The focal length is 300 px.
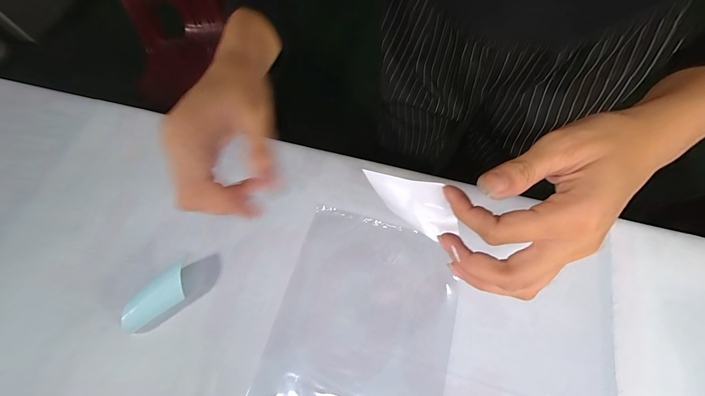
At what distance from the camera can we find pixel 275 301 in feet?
1.169

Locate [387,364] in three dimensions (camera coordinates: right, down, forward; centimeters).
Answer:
(3.8, 18.2, 32.4)

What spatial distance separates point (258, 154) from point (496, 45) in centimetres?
31.2

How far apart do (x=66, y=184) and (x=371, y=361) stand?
0.501 metres

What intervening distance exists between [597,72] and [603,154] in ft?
0.952

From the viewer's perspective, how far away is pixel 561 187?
0.527ft

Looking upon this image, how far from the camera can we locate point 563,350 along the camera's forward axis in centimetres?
32.0

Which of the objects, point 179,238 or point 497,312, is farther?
point 179,238

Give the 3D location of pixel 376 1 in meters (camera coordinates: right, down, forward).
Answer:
(0.037, -0.305, 0.461)

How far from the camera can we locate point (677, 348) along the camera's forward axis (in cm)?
31.5

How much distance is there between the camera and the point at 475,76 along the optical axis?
15.59 inches

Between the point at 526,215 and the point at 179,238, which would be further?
the point at 179,238

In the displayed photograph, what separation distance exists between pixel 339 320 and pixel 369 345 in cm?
4.3

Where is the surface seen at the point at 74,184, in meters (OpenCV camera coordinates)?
(-0.411, -0.020, 0.441)

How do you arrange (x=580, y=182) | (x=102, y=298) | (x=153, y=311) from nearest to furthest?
(x=580, y=182), (x=153, y=311), (x=102, y=298)

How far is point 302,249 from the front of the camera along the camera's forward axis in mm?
382

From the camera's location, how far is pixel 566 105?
1.276 feet

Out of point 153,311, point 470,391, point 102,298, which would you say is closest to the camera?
point 470,391

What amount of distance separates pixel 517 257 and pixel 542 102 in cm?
32.6

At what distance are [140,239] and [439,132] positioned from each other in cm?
49.4

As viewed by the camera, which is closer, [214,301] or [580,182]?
[580,182]

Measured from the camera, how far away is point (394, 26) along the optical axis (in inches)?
17.24

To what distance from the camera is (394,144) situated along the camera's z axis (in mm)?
555
